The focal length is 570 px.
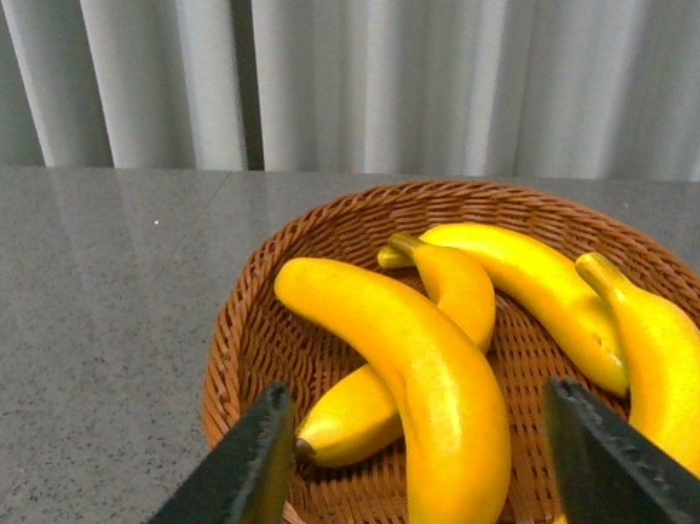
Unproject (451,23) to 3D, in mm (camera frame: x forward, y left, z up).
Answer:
(588, -105, 248)

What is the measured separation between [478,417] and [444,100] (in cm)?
48.3

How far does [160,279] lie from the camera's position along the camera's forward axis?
16.97 inches

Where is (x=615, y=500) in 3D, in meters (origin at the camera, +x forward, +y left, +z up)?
(0.076, -0.036, -0.033)

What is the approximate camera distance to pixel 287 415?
3.64 inches

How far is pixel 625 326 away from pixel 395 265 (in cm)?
16.4

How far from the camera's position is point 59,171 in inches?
25.03

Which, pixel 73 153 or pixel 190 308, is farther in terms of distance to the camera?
pixel 73 153

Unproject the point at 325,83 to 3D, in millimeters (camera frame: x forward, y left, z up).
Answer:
(629, 27, 198)

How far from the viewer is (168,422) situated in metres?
0.306

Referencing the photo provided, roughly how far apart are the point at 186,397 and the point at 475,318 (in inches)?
6.64

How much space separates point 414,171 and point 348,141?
8.4cm

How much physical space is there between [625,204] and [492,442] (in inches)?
17.38

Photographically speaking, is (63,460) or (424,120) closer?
(63,460)

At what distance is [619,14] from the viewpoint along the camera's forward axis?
0.555 metres

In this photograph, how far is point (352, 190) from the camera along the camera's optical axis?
591mm

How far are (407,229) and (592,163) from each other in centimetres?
32.0

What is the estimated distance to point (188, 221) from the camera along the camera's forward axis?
52.3 centimetres

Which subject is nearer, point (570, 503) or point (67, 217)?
point (570, 503)

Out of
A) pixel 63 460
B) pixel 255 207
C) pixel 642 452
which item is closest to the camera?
pixel 642 452

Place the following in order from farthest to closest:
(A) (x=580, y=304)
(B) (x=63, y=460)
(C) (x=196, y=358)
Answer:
(C) (x=196, y=358)
(A) (x=580, y=304)
(B) (x=63, y=460)

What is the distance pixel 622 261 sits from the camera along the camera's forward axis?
358 millimetres

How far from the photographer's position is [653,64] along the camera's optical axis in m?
0.591
